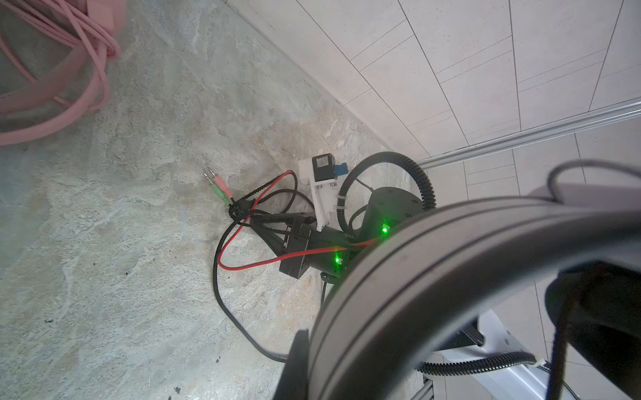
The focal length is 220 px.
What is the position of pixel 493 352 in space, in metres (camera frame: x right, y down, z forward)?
(0.191, 0.135, 0.231)

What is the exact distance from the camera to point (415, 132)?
71.9 cm

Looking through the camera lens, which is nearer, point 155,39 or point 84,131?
point 84,131

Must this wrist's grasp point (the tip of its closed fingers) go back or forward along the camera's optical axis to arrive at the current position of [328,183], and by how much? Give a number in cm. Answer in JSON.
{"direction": "forward", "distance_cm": 18.4}

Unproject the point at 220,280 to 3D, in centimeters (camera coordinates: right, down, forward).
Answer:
(-11.7, 8.3, 29.4)

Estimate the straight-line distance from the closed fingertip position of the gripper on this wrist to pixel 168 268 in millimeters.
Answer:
225

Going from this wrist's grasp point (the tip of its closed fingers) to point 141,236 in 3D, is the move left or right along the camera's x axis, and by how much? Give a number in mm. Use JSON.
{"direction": "left", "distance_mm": 179}

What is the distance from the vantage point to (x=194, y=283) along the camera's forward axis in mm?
271

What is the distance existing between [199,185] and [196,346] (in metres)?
0.182

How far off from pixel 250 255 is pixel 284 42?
392 mm

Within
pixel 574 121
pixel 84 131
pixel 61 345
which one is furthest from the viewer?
pixel 574 121

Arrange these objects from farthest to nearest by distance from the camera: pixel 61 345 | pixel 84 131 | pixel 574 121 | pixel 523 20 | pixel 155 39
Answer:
pixel 574 121 > pixel 523 20 > pixel 155 39 > pixel 84 131 > pixel 61 345

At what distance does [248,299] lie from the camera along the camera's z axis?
1.048 feet

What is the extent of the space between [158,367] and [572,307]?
0.328 meters

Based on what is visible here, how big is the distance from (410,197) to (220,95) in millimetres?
293

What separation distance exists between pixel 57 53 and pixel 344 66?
451 mm

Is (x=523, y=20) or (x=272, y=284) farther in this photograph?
(x=523, y=20)

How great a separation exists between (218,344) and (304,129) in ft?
1.219

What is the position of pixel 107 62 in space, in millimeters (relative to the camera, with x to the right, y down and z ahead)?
(-214, -150, 237)

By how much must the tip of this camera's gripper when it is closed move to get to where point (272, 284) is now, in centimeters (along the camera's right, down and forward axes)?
(-5.8, 5.5, 25.6)

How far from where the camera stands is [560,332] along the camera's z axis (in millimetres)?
103

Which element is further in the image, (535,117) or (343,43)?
(535,117)

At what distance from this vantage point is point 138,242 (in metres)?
0.237

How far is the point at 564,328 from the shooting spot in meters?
0.101

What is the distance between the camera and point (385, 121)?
2.214 ft

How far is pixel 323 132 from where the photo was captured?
1.626 ft

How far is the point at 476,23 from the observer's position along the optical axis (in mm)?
401
